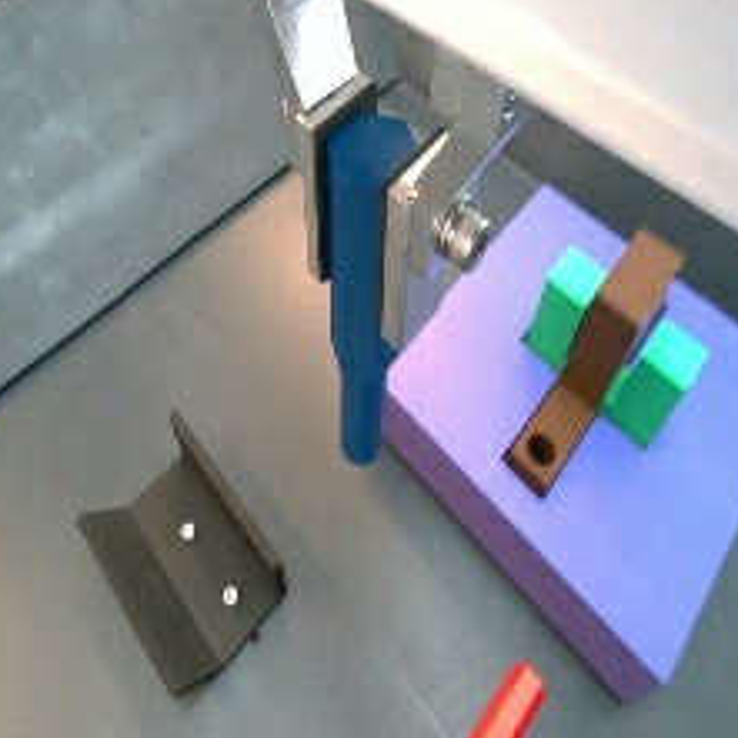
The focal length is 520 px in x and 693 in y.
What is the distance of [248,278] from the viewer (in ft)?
1.629

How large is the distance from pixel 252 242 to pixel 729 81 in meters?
0.490

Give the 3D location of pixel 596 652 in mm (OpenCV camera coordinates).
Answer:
(145, 137, 334)

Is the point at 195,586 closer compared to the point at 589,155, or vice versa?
the point at 195,586

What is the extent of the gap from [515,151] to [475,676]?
416 millimetres

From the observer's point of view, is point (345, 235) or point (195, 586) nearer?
point (345, 235)

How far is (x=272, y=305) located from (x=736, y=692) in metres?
0.413

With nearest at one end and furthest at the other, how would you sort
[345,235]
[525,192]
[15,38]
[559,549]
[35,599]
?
[345,235] → [559,549] → [35,599] → [15,38] → [525,192]

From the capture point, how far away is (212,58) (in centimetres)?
52.2

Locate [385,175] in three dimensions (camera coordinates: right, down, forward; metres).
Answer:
(0.004, -0.034, 0.122)

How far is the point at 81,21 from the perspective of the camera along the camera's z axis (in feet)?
1.509

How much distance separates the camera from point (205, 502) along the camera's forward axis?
0.386m

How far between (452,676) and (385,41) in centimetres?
53.3

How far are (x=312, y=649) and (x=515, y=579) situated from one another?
147mm

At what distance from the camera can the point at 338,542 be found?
0.383 meters

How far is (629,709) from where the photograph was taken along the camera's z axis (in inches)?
13.39

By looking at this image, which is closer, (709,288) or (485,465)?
(485,465)

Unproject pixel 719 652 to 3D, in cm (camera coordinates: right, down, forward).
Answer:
(23.9, 14.5, 35.9)

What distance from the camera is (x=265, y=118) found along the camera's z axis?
551mm

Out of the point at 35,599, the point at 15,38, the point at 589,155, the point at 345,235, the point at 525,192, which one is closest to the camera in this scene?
the point at 345,235

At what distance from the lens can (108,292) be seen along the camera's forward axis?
1.542ft

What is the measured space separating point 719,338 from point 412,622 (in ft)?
0.944

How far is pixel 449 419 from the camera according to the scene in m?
0.372
